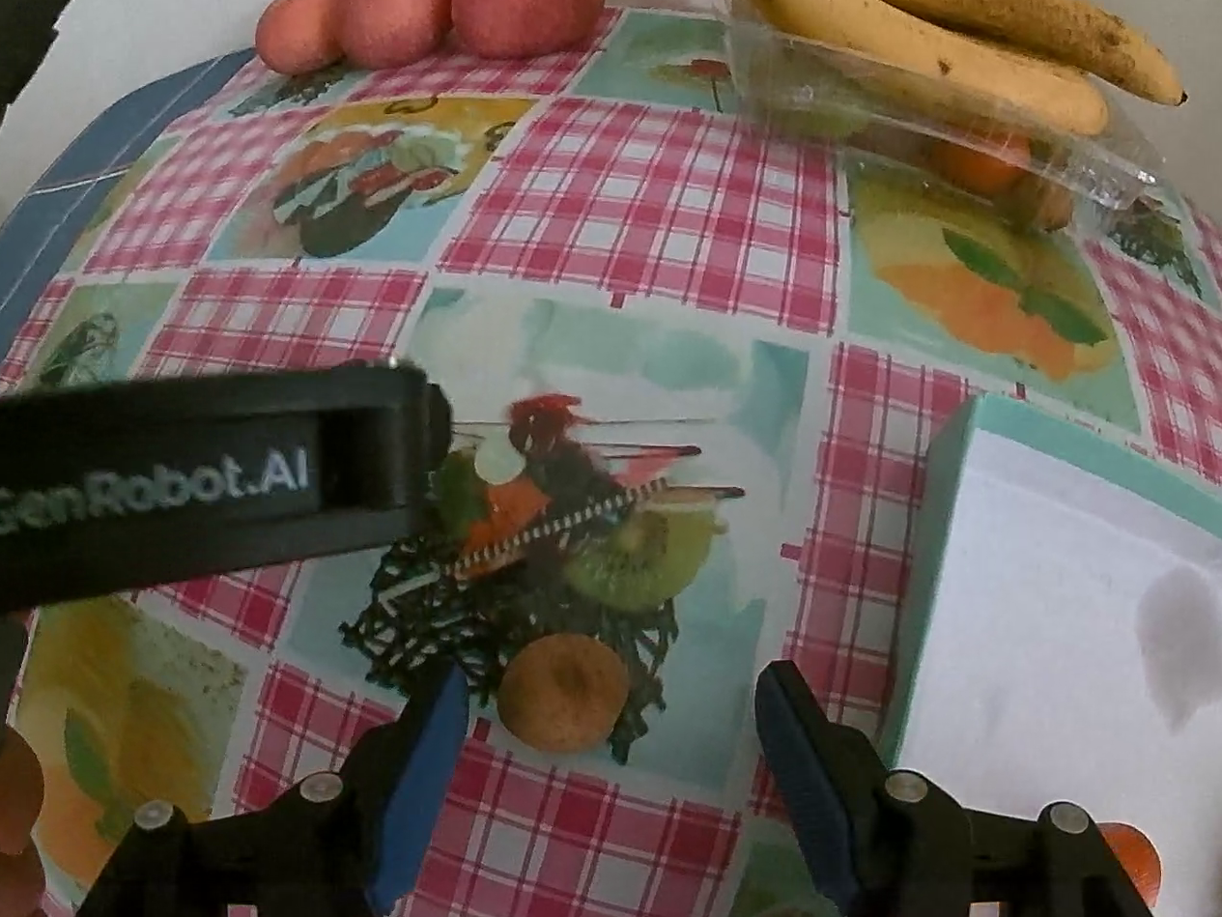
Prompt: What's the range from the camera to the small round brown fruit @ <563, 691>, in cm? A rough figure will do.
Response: Estimated at 11 centimeters.

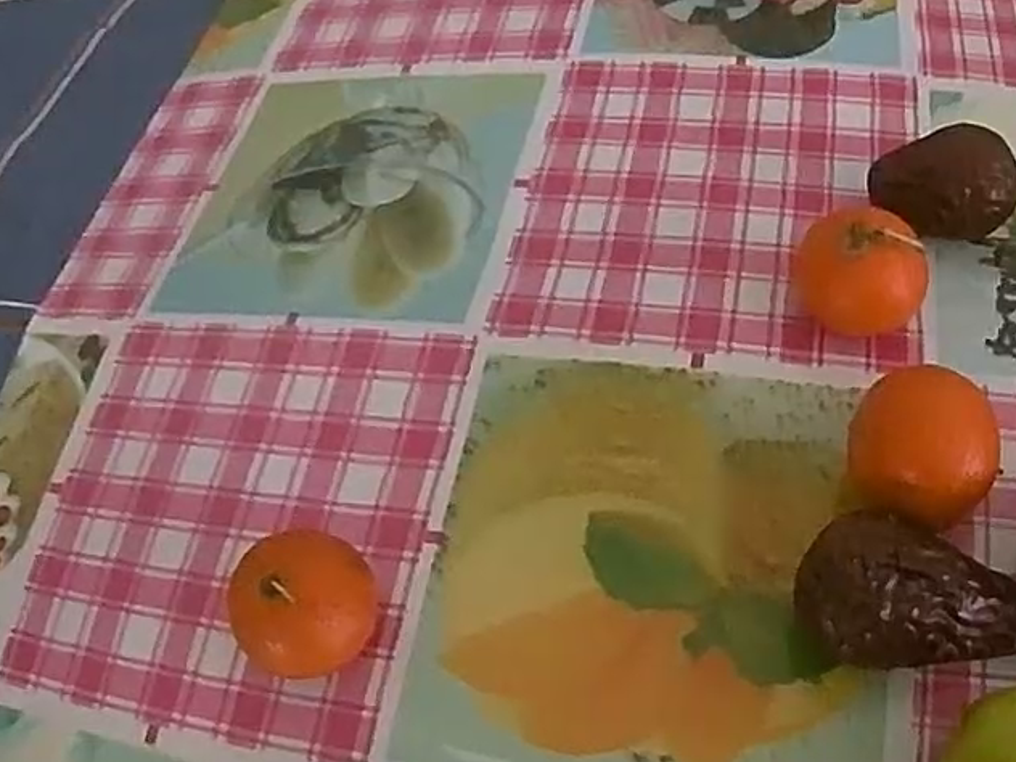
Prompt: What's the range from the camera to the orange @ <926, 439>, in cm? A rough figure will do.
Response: Estimated at 21 centimeters.

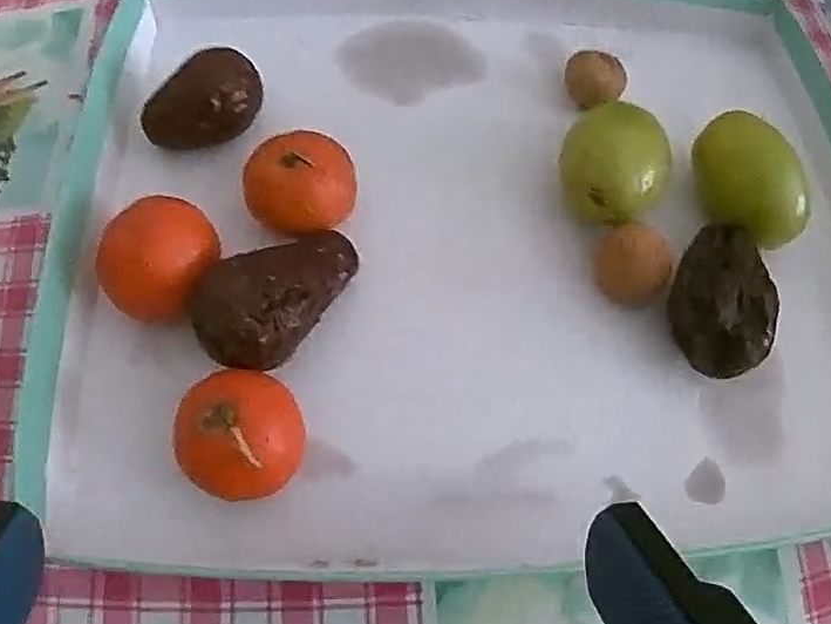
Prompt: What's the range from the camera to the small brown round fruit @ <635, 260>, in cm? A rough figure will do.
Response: Estimated at 21 centimeters.

